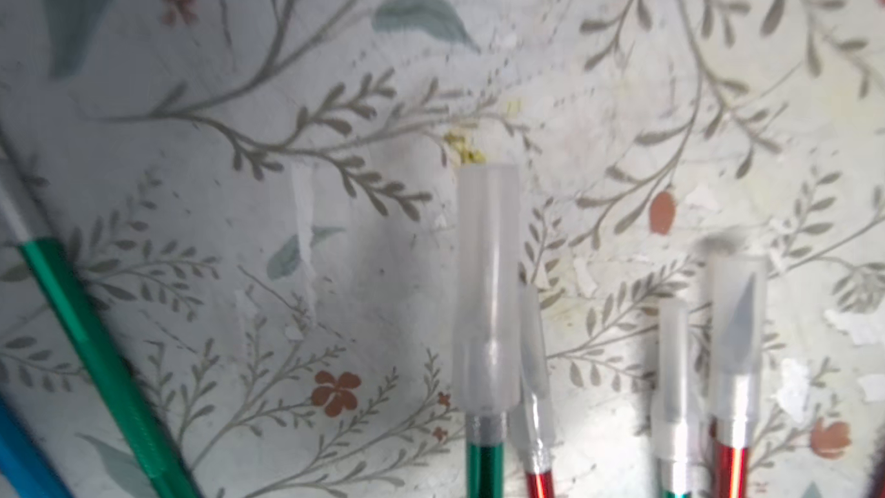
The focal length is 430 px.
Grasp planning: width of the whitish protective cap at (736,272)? 14 millimetres
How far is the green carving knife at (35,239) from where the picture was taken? 114 millimetres
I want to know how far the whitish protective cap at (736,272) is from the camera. 119 millimetres
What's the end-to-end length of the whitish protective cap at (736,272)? 51 millimetres
